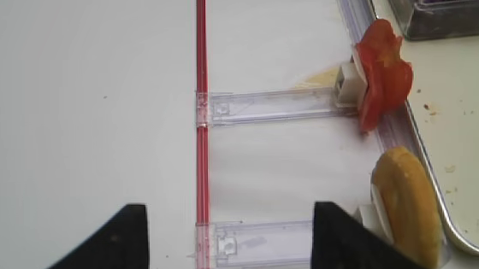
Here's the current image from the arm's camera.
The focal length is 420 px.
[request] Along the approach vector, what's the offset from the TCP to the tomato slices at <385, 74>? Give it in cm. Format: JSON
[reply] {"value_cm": 25}
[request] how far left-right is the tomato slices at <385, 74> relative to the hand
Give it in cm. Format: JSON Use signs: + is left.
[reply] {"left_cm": -14}
